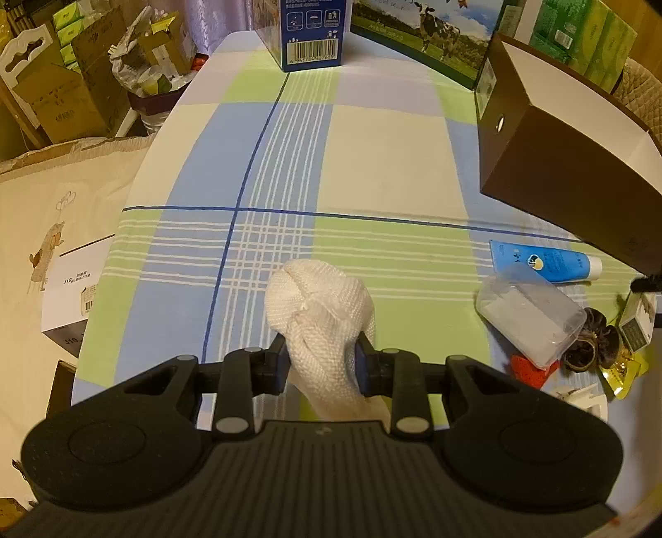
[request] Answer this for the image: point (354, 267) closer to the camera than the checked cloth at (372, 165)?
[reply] Yes.
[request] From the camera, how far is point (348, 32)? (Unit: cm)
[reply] Close to 48.2cm.
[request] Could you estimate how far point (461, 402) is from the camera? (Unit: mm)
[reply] Estimated at 70mm.
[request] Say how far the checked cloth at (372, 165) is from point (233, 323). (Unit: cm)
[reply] That's roughly 20.3cm.
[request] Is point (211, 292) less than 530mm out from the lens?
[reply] Yes.
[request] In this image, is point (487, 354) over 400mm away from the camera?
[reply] No.
